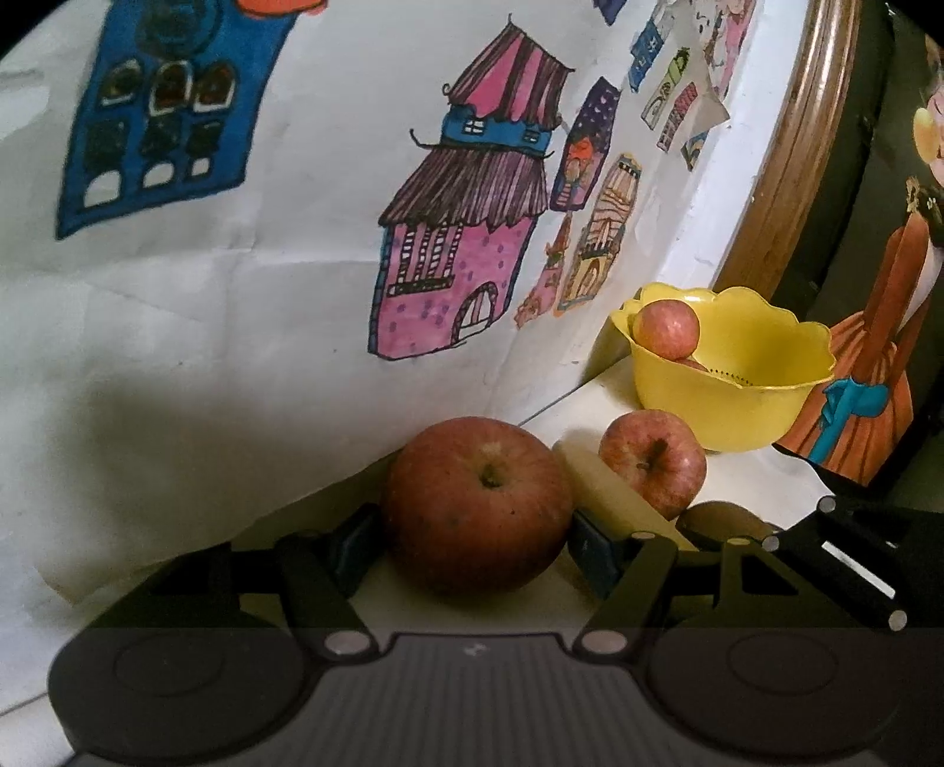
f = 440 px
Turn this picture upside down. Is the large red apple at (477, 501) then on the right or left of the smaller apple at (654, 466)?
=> right
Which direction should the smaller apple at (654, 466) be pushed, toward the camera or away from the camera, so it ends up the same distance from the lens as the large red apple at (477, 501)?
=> toward the camera
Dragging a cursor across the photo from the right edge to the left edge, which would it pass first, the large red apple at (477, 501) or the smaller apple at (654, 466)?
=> the smaller apple
